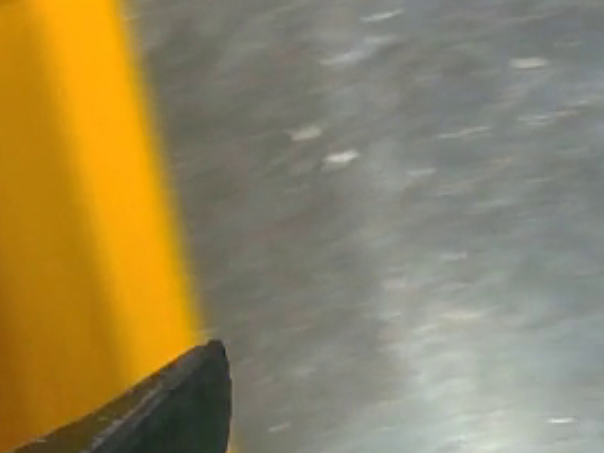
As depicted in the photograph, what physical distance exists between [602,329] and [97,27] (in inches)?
13.08

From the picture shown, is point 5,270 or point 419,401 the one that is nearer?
point 419,401

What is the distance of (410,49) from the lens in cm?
44.4

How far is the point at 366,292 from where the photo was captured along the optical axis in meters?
0.46

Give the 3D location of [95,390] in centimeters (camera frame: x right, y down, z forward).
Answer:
(-11.2, 9.1, 48.8)

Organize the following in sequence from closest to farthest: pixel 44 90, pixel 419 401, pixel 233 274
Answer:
pixel 419 401
pixel 233 274
pixel 44 90

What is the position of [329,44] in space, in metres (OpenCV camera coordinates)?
(0.016, -0.096, 0.465)

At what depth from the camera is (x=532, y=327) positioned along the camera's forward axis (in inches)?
16.41

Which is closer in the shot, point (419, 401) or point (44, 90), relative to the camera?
point (419, 401)

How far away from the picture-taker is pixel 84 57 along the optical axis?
0.53 metres

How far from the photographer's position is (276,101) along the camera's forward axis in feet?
1.58

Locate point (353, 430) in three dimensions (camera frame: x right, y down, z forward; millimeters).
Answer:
(29, 112, 465)

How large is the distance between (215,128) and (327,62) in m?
0.08

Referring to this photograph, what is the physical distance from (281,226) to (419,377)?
11.3 centimetres

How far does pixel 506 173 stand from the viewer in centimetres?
42.1

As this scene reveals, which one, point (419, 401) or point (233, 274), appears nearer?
point (419, 401)

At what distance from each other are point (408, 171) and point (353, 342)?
0.10m

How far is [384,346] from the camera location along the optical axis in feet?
1.49

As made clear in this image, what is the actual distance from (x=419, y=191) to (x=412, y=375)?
0.10 m

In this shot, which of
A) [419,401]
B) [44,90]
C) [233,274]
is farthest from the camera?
[44,90]

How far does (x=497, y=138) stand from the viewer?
0.42m

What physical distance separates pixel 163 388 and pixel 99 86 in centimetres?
42.2

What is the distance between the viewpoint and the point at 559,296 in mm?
410
